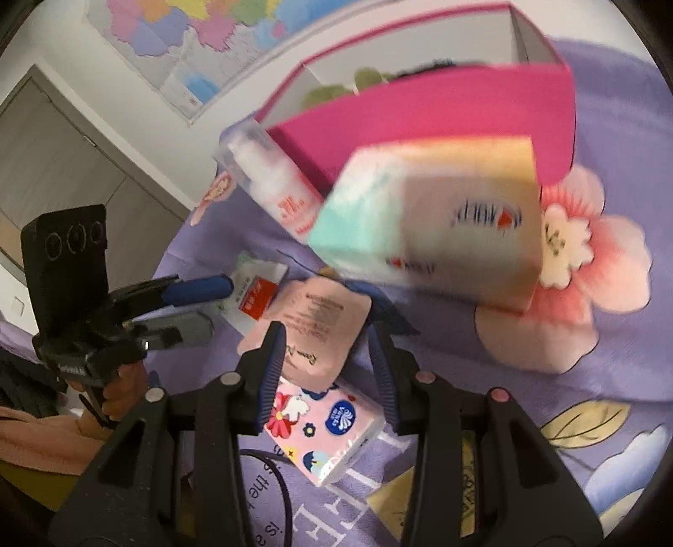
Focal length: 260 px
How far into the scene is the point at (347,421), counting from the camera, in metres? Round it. 0.11 metres
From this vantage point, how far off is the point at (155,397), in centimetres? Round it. 6 centimetres
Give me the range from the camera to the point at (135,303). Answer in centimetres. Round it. 16 centimetres
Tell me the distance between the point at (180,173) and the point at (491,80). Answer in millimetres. 1335 millimetres
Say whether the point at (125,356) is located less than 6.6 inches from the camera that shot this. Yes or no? yes
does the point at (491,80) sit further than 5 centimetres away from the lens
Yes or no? yes
